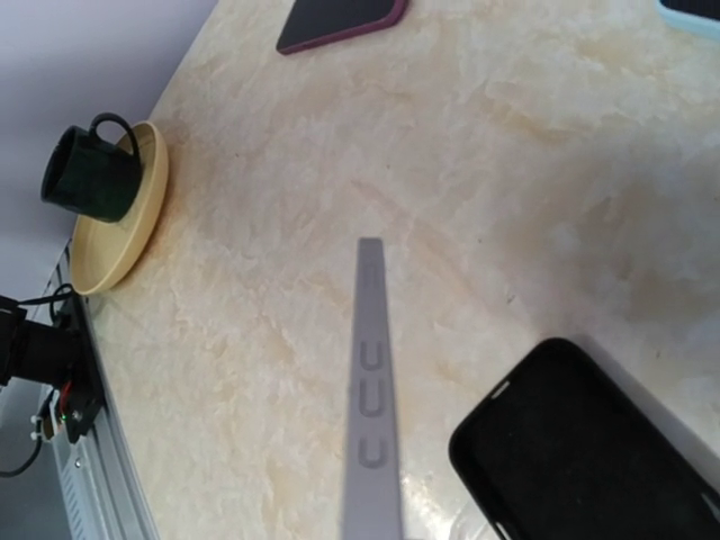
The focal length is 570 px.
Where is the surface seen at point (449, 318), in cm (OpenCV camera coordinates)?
(4.7, 2.4, 28.4)

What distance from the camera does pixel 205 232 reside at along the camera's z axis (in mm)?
481

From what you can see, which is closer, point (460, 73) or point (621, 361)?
point (621, 361)

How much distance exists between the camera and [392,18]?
15.00 inches

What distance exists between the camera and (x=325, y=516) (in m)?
0.298

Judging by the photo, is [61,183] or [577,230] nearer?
[577,230]

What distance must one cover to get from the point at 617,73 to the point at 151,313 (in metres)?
0.423

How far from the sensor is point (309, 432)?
325 millimetres

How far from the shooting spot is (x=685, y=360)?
20.0 centimetres

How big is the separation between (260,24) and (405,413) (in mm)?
426

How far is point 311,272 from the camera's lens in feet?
1.206

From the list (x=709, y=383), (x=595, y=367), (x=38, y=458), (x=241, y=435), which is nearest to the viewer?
(x=709, y=383)

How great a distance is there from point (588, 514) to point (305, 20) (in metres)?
0.422

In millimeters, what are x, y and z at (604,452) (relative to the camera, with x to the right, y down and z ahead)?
(97, 71, 207)

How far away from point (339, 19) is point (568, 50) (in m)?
0.207

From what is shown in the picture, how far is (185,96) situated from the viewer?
0.615 meters

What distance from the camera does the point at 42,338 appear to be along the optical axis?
547 mm

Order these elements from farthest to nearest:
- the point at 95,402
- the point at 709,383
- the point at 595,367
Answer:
the point at 95,402 > the point at 595,367 > the point at 709,383

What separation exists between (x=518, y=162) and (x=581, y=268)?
0.069 m

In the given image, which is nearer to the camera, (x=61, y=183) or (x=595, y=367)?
(x=595, y=367)

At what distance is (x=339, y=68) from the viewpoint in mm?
419

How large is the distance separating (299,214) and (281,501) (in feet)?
0.621

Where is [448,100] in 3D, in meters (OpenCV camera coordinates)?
(0.056, -0.101, 0.330)
